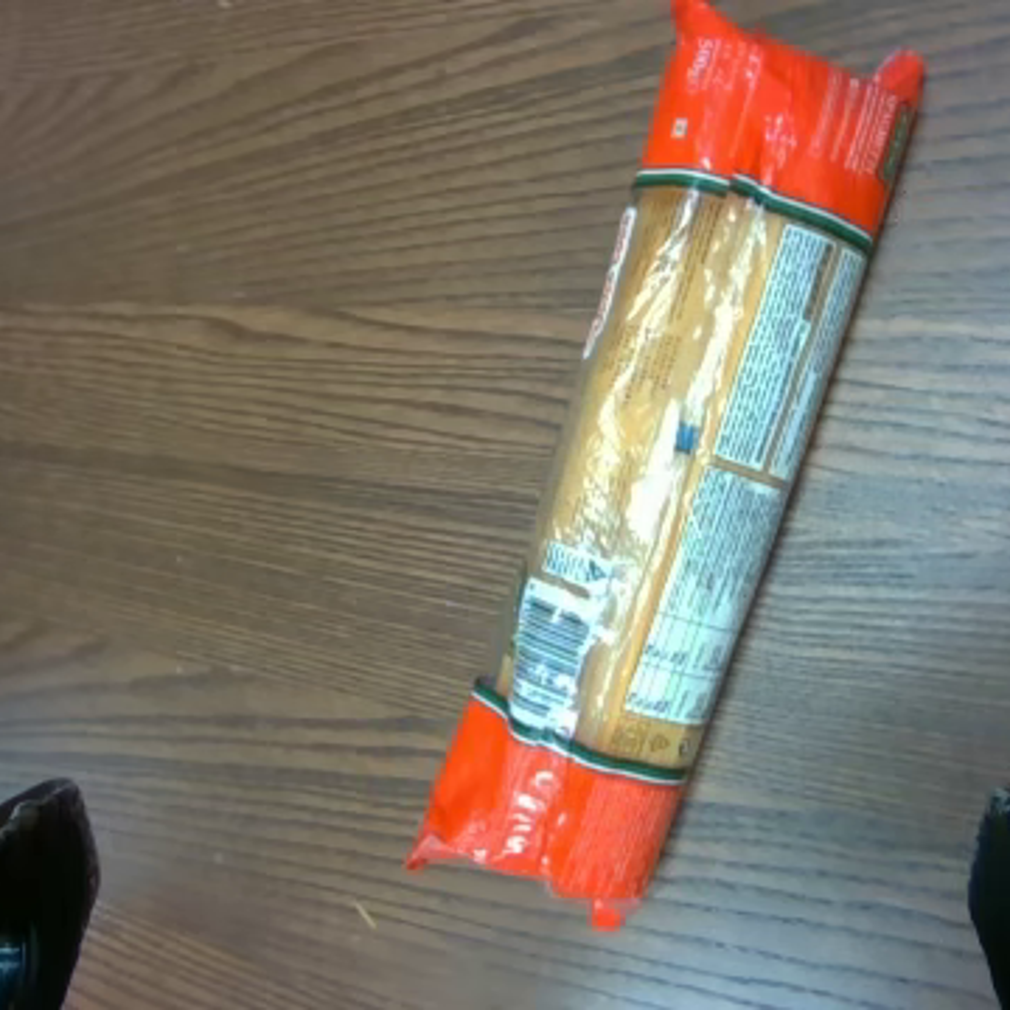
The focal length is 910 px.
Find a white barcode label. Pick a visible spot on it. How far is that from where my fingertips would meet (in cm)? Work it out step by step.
Where the fingertips would meet: at (525, 834), depth ≈ 9.5 cm
White barcode label: at (551, 641), depth ≈ 29.0 cm
Ahead = object depth - fingertip depth = 29.0 - 9.5 = 19.5 cm
Right of the fingertips ≈ 0.8 cm
Down from the fingertips ≈ 1.0 cm
Total distance = √(ahead² + right² + down²) = √(19.5² + 0.8² + 1.0²) = 19.5 cm
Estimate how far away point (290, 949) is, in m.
0.38
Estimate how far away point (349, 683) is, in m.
0.38
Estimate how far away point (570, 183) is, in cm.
35.2
